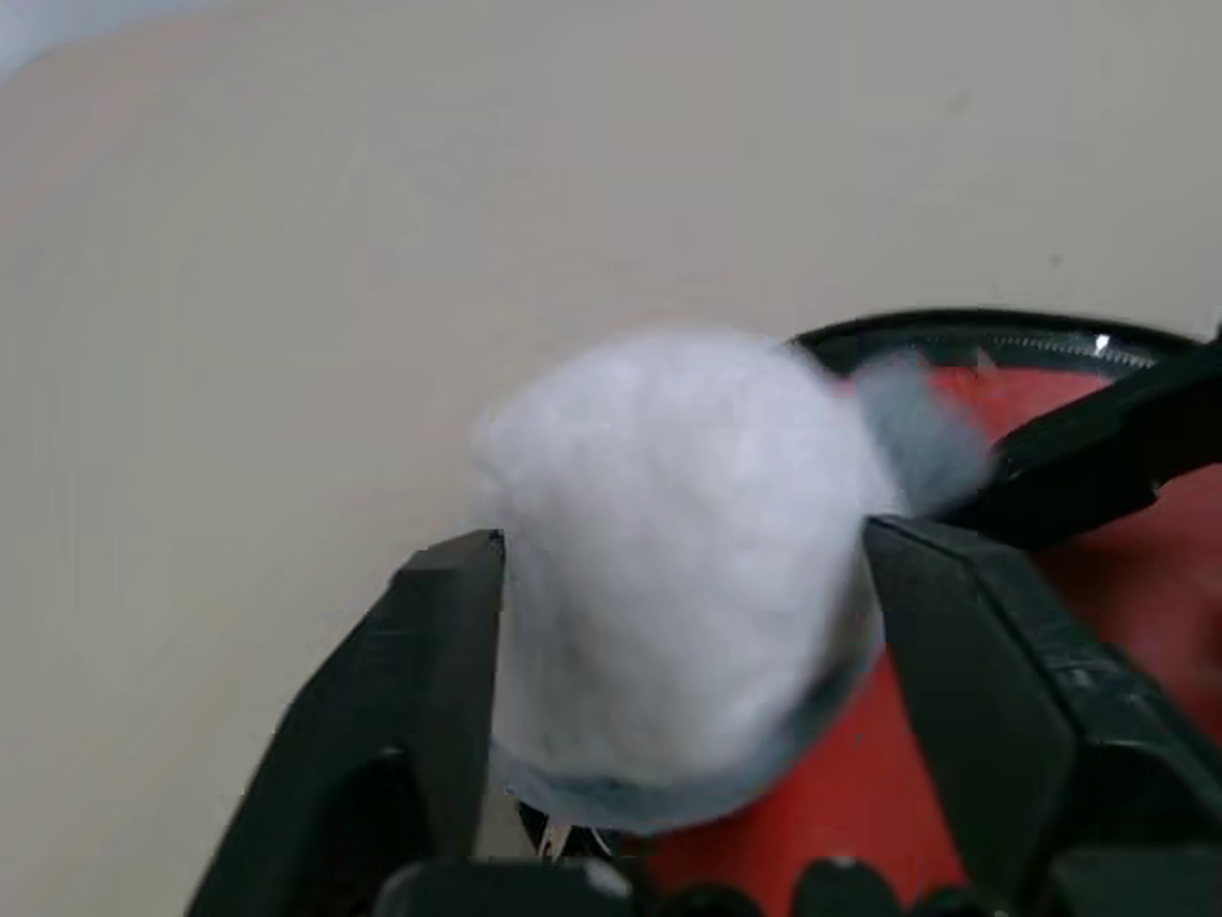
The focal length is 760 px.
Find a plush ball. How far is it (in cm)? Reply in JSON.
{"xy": [680, 486], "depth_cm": 10.0}
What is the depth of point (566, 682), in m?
0.107
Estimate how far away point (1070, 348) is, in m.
0.187
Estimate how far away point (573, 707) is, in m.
0.107
